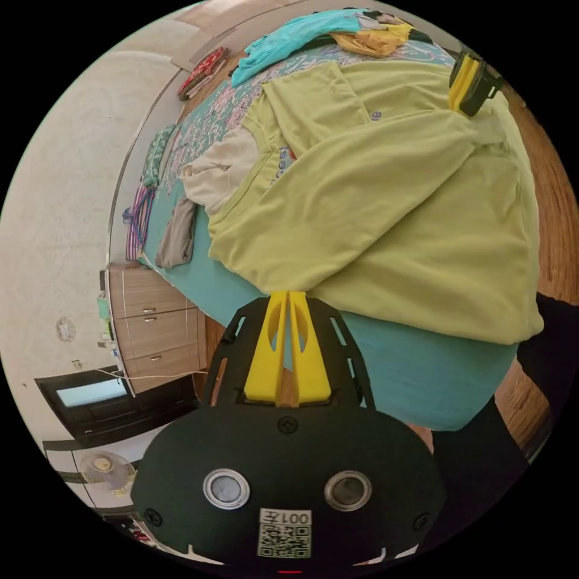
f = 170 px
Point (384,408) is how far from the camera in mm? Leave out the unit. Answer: 208
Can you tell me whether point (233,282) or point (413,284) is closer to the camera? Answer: point (413,284)
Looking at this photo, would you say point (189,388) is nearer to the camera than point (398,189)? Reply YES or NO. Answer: NO
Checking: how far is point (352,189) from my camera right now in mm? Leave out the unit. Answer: 186
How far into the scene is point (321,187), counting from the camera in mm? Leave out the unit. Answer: 216
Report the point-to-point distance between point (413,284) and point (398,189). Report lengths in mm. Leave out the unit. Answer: 115
